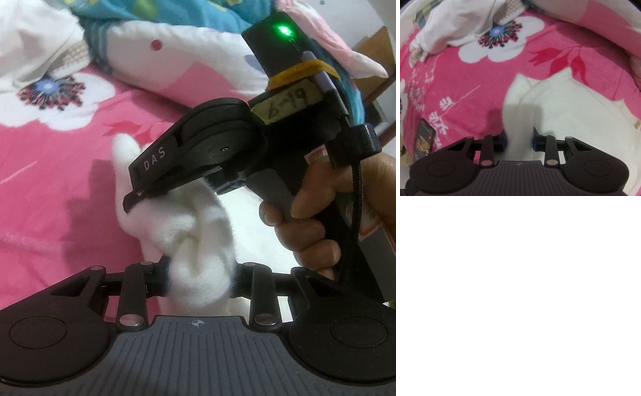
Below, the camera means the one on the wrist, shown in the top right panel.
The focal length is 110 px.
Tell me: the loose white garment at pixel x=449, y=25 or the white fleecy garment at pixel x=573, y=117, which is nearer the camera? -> white fleecy garment
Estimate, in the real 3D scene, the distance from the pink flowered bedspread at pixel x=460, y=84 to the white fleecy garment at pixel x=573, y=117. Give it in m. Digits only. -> 0.241
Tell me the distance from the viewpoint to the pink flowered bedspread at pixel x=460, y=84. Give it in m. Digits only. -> 0.233
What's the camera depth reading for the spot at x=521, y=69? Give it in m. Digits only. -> 0.225
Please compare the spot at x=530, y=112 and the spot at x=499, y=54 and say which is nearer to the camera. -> spot at x=530, y=112
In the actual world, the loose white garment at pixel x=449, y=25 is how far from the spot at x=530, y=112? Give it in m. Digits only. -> 0.298
